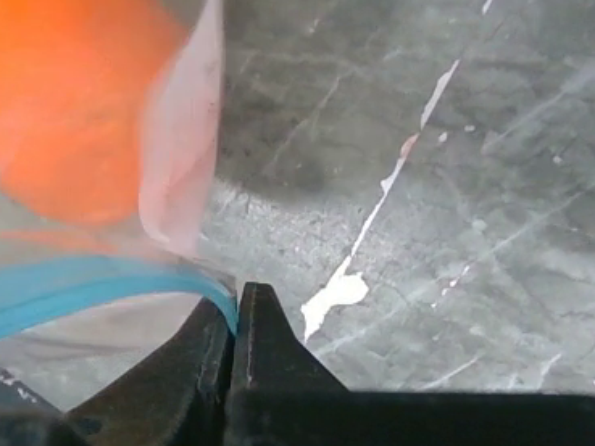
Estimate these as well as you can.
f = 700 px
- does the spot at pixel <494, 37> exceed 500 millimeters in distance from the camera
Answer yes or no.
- No
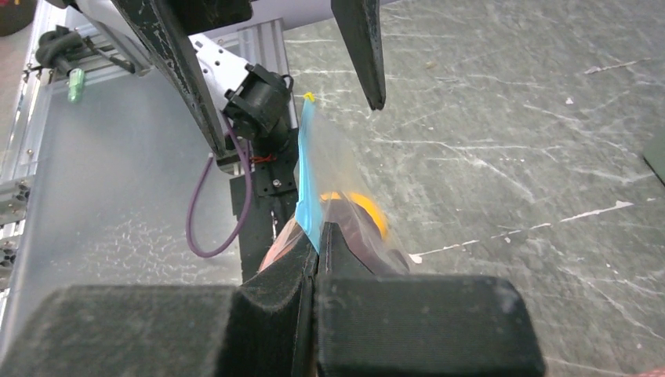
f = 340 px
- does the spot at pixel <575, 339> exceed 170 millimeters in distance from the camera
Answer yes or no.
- Yes
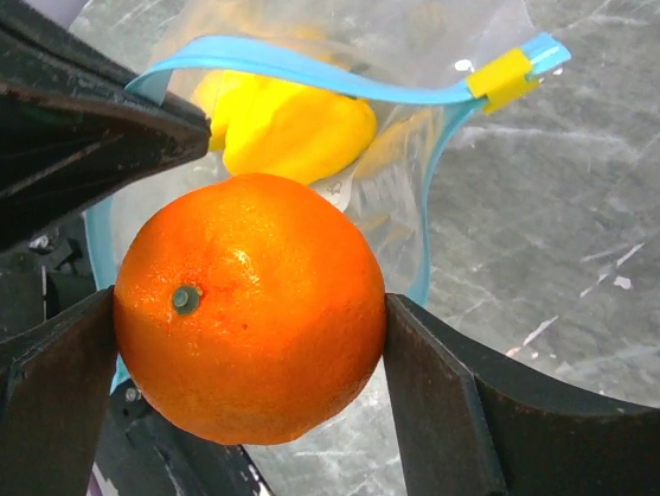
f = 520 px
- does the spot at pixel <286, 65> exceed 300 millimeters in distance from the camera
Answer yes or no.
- No
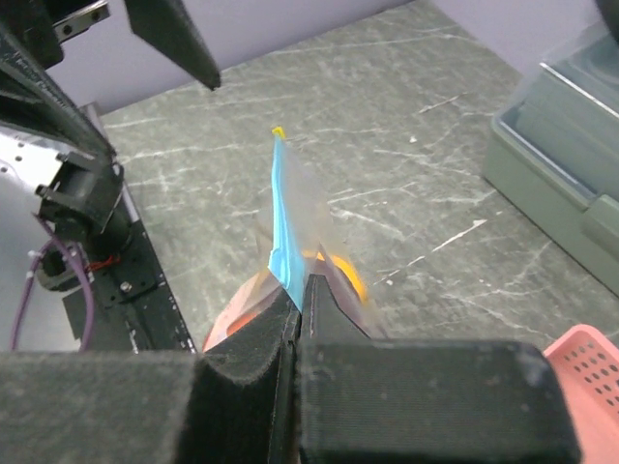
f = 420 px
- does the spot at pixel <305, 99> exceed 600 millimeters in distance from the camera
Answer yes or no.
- Yes
